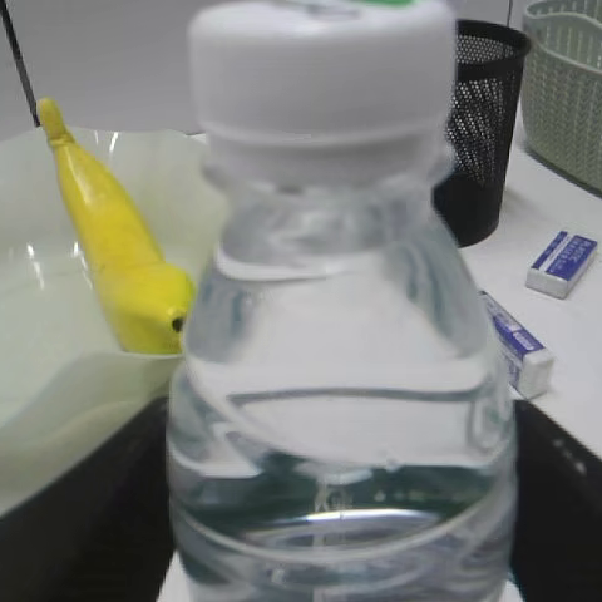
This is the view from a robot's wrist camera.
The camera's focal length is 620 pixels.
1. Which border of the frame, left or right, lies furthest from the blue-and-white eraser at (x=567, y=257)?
left
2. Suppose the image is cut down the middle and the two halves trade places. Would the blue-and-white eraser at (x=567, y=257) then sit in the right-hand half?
no
